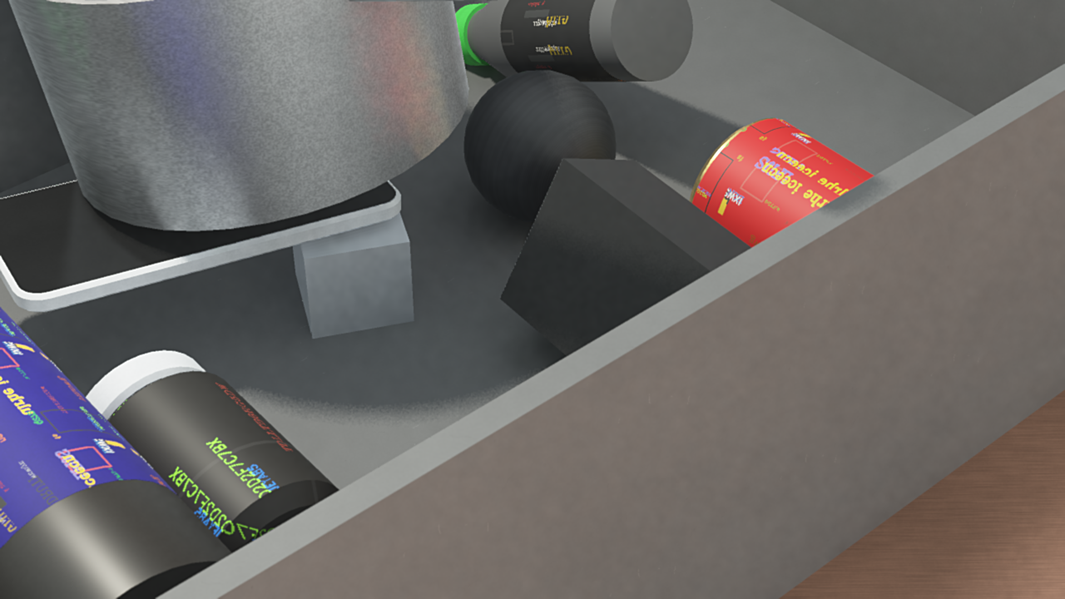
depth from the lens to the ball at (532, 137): 76.2cm
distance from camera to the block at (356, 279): 73.5cm
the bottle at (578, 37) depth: 79.2cm
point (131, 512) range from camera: 51.1cm
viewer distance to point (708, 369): 53.3cm
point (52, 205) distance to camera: 72.6cm
